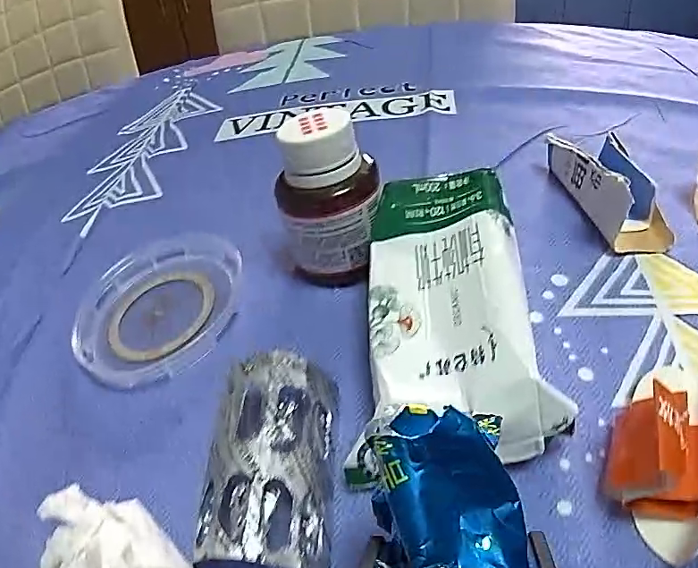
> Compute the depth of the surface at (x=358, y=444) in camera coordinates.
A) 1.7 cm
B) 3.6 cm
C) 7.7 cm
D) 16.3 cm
D
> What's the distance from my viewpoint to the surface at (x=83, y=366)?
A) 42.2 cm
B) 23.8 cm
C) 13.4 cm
B
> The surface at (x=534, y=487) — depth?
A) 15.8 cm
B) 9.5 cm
A
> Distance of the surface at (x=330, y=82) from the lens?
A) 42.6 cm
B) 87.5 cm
A
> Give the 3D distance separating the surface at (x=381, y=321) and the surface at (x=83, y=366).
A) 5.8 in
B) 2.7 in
A
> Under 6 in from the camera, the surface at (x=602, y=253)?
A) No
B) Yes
A
